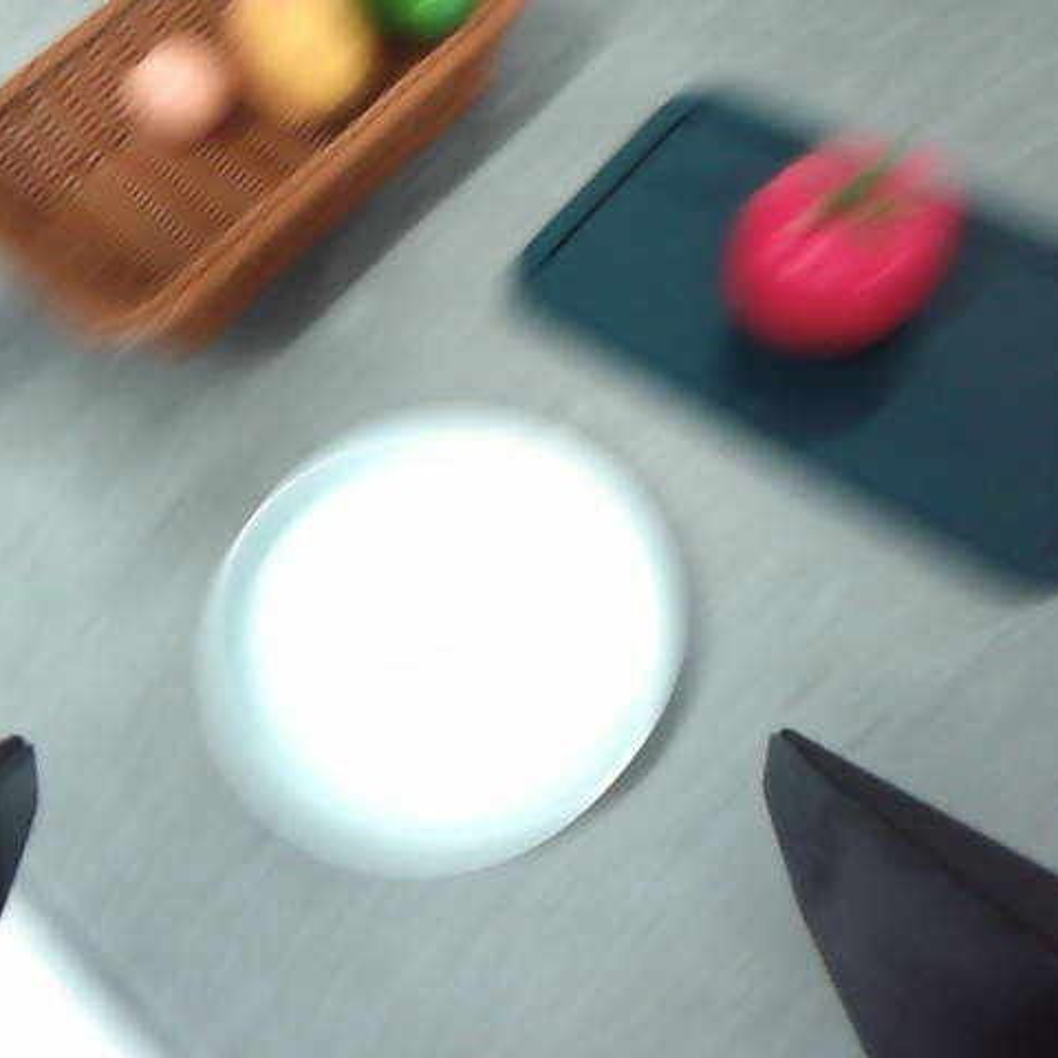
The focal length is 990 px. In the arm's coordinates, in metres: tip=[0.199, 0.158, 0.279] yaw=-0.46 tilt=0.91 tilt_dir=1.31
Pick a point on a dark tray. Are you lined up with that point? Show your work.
Dark tray: pixel (959, 419)
Where the gripper would land if it went straight down: (579, 974)
Offset right in the picture ≈ 0.167 m
Offset up in the picture ≈ 0.200 m
Picture right, in the arm's axes = (cos(yaw), sin(yaw)) = (cos(-0.46), sin(-0.46)) = (0.896, -0.444)
Picture up, in the arm's axes = (-sin(yaw), cos(yaw)) = (0.444, 0.896)
Move = offset right × picture right + offset up × picture up = 0.167 × (0.896, -0.444) + 0.200 × (0.444, 0.896) = (0.238, 0.105) m
Goal = tip + move = (0.199, 0.158) + (0.238, 0.105) = (0.437, 0.263) m
Length of the move = √(0.238² + 0.105²) = 0.260 m
Lined up (within 0.02 m)? 0.260 ≥ 0.02, so no
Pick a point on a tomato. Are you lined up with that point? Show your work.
Tomato: pixel (840, 247)
Where the gripper would land if it went straight down: (579, 974)
Offset right in the picture ≈ 0.122 m
Offset up in the picture ≈ 0.240 m
Picture right, in the arm's axes = (cos(yaw), sin(yaw)) = (cos(-0.46), sin(-0.46)) = (0.896, -0.444)
Picture up, in the arm's axes = (-sin(yaw), cos(yaw)) = (0.444, 0.896)
Move = offset right × picture right + offset up × picture up = 0.122 × (0.896, -0.444) + 0.240 × (0.444, 0.896) = (0.216, 0.161) m
Goal = tip + move = (0.199, 0.158) + (0.216, 0.161) = (0.415, 0.319) m
Length of the move = √(0.216² + 0.161²) = 0.269 m
Lined up (within 0.02 m)? 0.269 ≥ 0.02, so no
